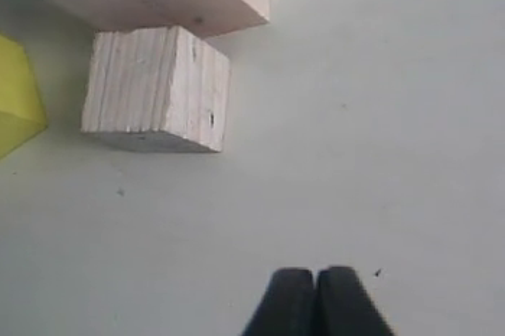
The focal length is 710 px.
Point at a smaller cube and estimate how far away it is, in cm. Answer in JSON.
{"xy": [159, 80], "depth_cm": 31.7}
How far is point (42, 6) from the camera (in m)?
0.429
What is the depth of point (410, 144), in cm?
31.6
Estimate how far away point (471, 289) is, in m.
0.291
